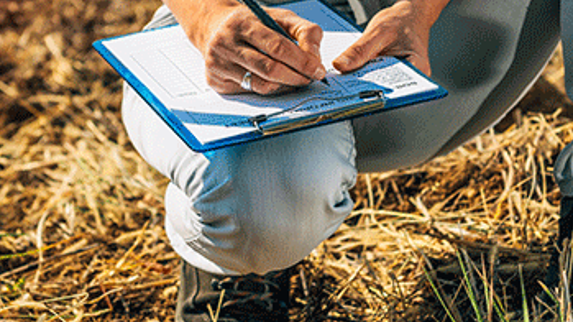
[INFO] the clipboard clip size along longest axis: 0.4 ft
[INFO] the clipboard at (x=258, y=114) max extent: 1.0 ft
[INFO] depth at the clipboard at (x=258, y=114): 4.2 ft
